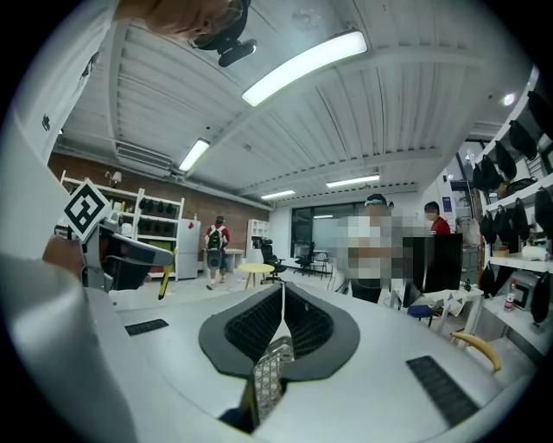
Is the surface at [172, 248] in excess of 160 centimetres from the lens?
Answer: yes
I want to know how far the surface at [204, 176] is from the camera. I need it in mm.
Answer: 3433
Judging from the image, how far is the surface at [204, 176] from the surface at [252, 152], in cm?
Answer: 192.3
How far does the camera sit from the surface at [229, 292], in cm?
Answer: 245.8
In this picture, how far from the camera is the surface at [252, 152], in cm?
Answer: 251.3
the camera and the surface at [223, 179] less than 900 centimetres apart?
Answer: yes
